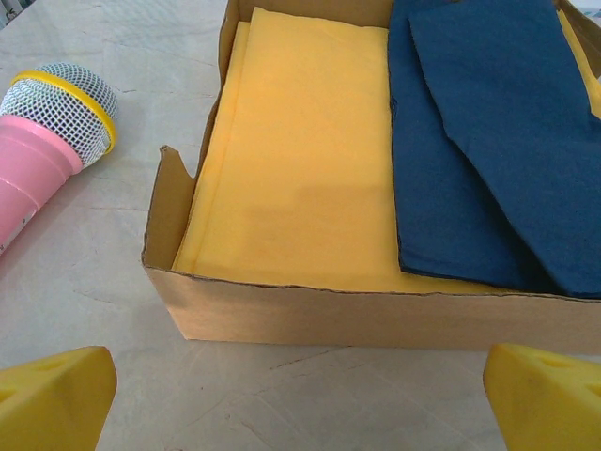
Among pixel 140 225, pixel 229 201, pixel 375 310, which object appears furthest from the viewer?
pixel 140 225

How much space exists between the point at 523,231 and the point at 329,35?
171 mm

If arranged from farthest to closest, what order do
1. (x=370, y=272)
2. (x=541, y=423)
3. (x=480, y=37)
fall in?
(x=480, y=37)
(x=370, y=272)
(x=541, y=423)

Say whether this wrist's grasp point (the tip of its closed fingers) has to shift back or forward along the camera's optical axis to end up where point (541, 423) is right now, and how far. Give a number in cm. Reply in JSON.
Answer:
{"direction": "back", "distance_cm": 1.9}

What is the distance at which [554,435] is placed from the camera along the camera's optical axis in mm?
70

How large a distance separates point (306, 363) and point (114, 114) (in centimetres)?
15.9

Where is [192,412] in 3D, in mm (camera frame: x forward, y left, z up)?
(133, 38, -67)

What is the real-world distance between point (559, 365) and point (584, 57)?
0.214 meters

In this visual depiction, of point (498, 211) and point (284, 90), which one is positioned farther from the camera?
point (284, 90)

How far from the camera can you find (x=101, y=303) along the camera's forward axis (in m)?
0.158

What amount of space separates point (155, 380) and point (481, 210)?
0.142 meters

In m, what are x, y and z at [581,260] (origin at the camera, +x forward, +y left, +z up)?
(0.115, -0.090, -0.011)

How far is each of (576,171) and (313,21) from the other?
0.175 m

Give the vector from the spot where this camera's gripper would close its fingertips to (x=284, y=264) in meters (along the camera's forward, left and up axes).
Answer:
(0.044, 0.005, 0.021)

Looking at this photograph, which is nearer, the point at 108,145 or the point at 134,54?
the point at 108,145

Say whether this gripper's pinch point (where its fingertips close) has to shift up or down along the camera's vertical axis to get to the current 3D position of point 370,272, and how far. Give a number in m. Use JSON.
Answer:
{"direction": "up", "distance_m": 0.019}

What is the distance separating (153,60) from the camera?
0.919 ft

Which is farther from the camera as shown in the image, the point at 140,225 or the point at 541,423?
the point at 140,225

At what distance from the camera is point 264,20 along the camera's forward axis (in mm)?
231

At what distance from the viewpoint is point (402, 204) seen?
0.152 meters

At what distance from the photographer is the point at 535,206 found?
13.5 cm

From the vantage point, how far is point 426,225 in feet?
0.466

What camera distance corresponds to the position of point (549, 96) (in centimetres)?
19.2

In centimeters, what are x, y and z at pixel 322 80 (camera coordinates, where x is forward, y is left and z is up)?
(20.7, -1.5, 8.2)

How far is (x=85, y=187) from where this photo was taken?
199 millimetres

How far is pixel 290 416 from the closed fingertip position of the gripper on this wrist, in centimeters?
5.3

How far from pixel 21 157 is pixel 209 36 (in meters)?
0.199
